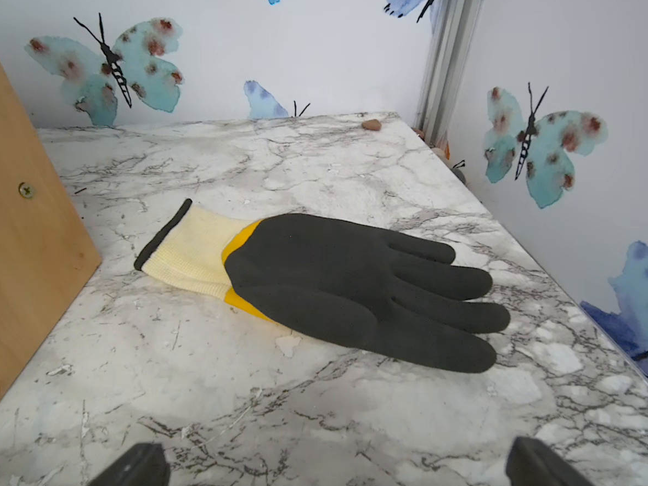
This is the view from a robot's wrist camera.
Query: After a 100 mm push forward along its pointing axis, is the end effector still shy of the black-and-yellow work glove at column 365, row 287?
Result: yep
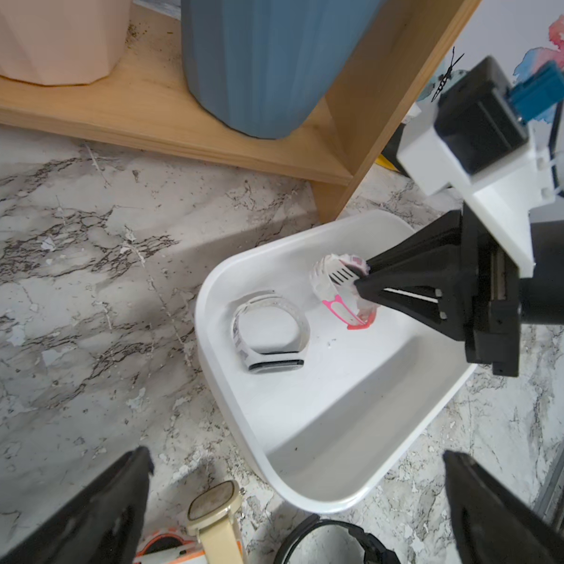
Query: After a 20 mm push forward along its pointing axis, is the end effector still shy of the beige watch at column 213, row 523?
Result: yep
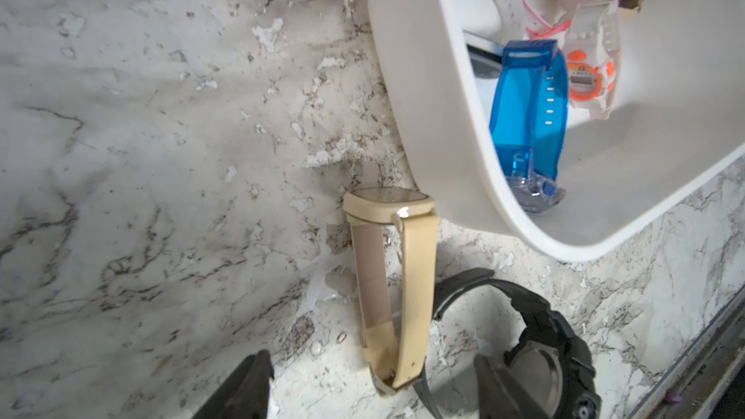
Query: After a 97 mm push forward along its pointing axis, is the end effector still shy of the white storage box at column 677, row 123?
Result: yep
